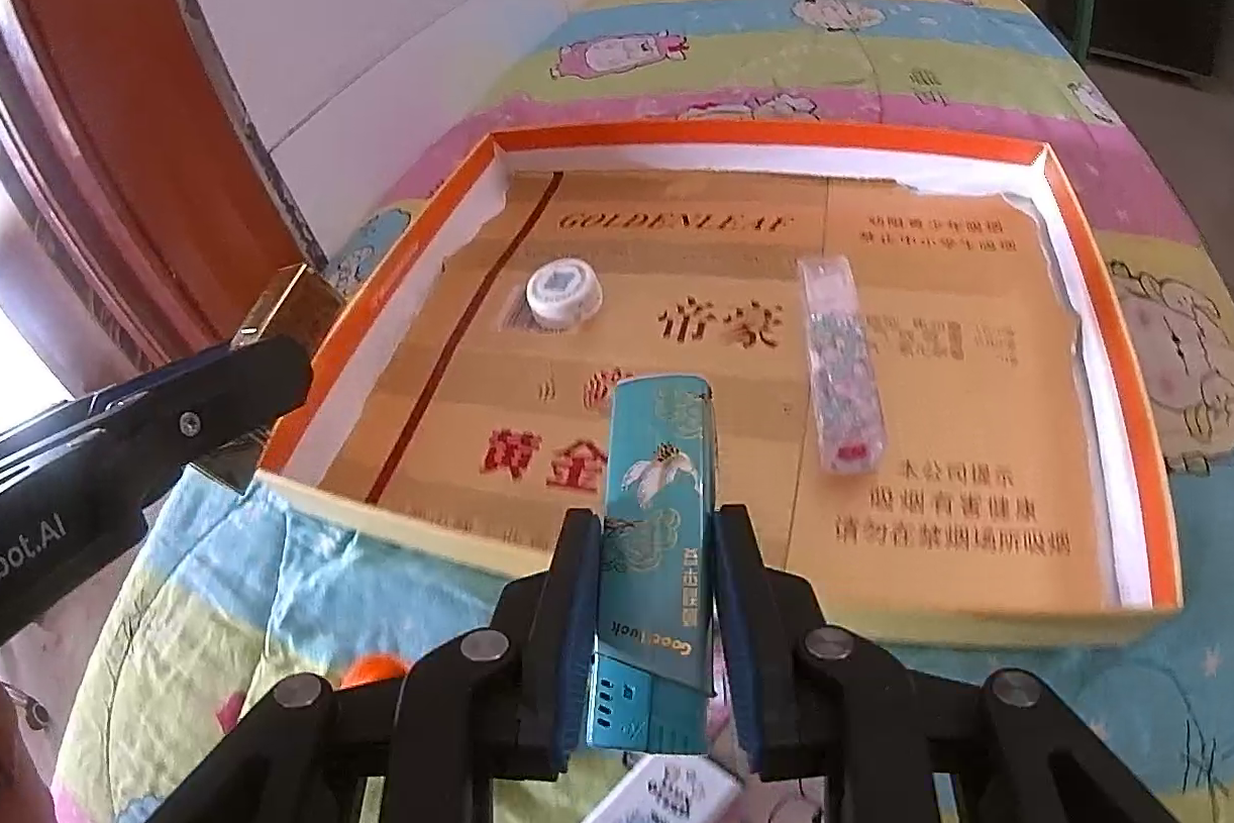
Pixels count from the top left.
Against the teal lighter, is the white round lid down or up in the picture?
up
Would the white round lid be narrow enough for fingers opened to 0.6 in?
no
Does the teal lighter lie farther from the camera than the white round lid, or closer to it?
closer
